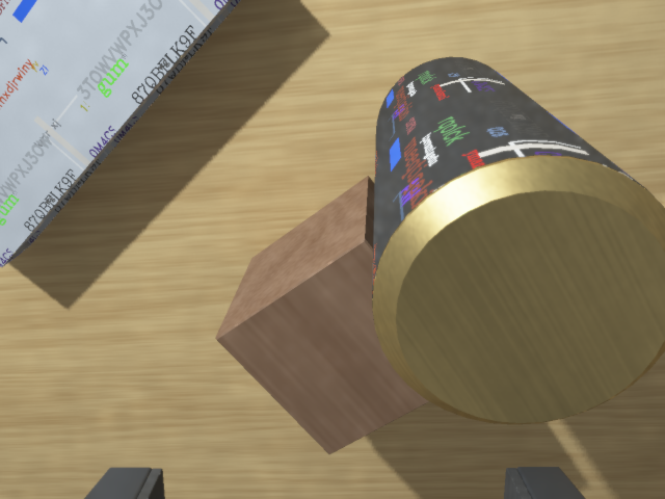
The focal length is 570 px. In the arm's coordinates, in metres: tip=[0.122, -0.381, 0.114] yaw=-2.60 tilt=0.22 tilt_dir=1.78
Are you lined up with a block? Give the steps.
Block: pixel (319, 325)
Spot straight below the gripper: (349, 315)
Gap right in the image ≈ -0.009 m
Gap up in the image ≈ -0.004 m
Image right, in the arm's axes = (cos(yaw), sin(yaw)) = (cos(-2.60), sin(-2.60)) = (-0.857, -0.516)
Image up, in the arm's axes = (-sin(yaw), cos(yaw)) = (0.516, -0.857)
Move = gap right × image right + gap up × image up = -0.009 × (-0.857, -0.516) + (-0.004) × (0.516, -0.857) = (0.006, 0.008) m
New position = tip + move = (0.122, -0.381) + (0.006, 0.008) = (0.128, -0.373) m
Length of the move = √(0.006² + 0.008²) = 0.010 m
Lined up (within 0.02 m)? 0.010 < 0.02, so yes
